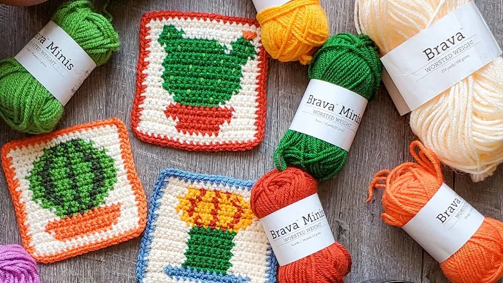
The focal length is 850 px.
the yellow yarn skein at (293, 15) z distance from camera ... 68.6 cm
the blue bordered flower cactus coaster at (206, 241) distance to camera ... 72.7 cm
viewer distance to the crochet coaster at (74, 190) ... 72.8 cm
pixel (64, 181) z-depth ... 72.8 cm
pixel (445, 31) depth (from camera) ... 67.0 cm
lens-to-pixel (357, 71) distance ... 68.3 cm
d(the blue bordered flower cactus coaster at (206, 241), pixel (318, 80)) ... 16.5 cm
